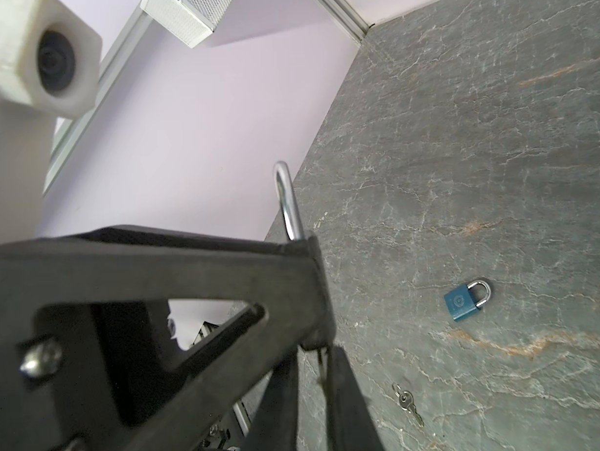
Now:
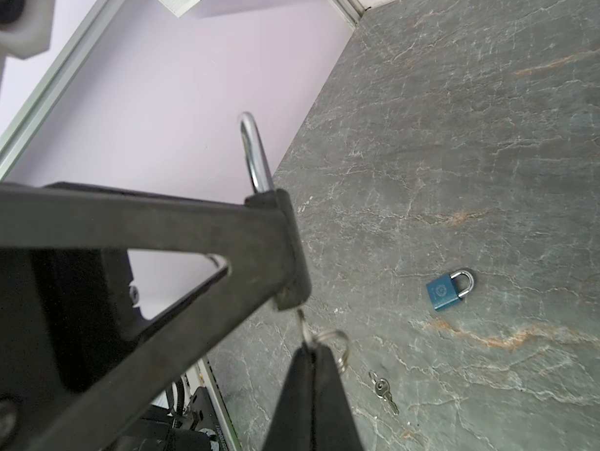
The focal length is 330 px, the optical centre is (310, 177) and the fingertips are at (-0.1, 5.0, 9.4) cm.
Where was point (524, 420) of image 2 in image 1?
[549, 427]
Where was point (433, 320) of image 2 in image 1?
[452, 331]
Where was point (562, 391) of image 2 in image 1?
[584, 397]
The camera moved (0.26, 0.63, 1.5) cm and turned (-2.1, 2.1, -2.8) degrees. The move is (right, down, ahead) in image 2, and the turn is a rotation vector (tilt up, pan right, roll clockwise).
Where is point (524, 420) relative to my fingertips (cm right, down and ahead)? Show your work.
Match in image 1: (549, 427)
Lens distortion: small
With the camera's turn undone = (549, 427) rotated by (2.1, -2.1, 2.8) degrees = (514, 413)
Shift in x = 514 − 524 = -10 px
Pixels from centre = 514 − 310 = 204 px
Depth = (focal length × move right − pixels from centre × move ahead) ÷ shift = (330 × 0.26 − 204 × 1.5) ÷ (-10) = (85.8 − 306) ÷ (-10) = -220.2 ÷ (-10) = 22.0 cm
Right of the camera ≈ 14.3 cm
Down from the camera ≈ 15.1 cm
From the fingertips = (right, down, depth) − fingertips = (14.3, 15.1, 22.0) − (-0.1, 5.0, 9.4) = (14.4, 10.1, 12.6) cm
Is that point where the fingertips would close? no
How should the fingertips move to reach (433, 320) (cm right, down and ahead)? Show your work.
Match in image 1: (452, 331)
Lens distortion: small
With the camera's turn undone = (452, 331) rotated by (2.1, -2.1, 2.8) degrees = (429, 321)
Shift in x = 429 − 433 = -4 px, too small to triangulate
Depth by eye ≈ 30.6 cm
Right of the camera ≈ 11.4 cm
Down from the camera ≈ 12.4 cm
From the fingertips = (right, down, depth) − fingertips = (11.4, 12.4, 30.6) − (-0.1, 5.0, 9.4) = (11.5, 7.4, 21.2) cm
Is that point where the fingertips would close? no
